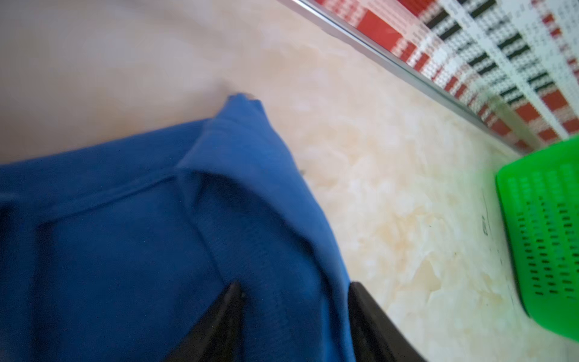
The camera is separated from the point at (x=288, y=96) by 14.8 cm.
Along the optical axis, the point at (x=409, y=15) lies beyond the point at (x=101, y=330) by 17.1 cm.
The vector from the point at (x=460, y=33) to the point at (x=387, y=145) has a length of 20.4 cm.
Between the point at (x=387, y=145) and the point at (x=460, y=33), the one closer to the camera is the point at (x=387, y=145).
Measured from the camera, the farther of the point at (x=485, y=120) and the point at (x=247, y=287) is the point at (x=485, y=120).
A string stretched from the point at (x=288, y=96) to the point at (x=409, y=15) would measure 21.5 cm.
The distance of the point at (x=485, y=120) from the point at (x=101, y=330) is about 56.2 cm.
